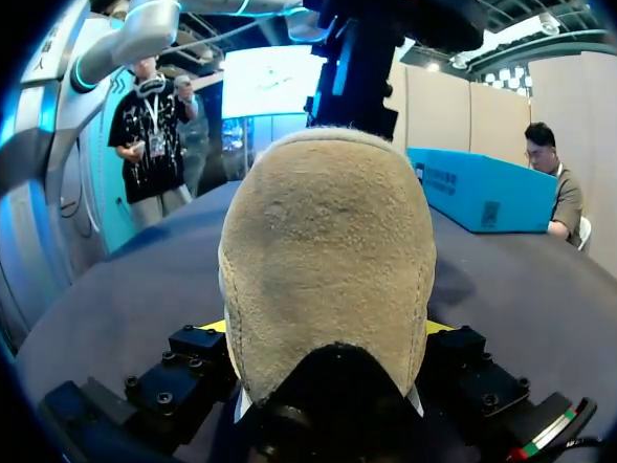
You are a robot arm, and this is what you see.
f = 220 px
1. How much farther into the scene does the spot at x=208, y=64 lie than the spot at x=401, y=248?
Around 193.3cm, I think.
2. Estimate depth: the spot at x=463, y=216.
It's roughly 33.8cm from the lens.
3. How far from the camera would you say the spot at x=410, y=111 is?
It's 182.7cm away.
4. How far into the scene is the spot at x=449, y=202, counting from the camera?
About 38.6cm.
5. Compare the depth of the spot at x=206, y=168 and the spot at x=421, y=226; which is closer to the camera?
The spot at x=421, y=226.
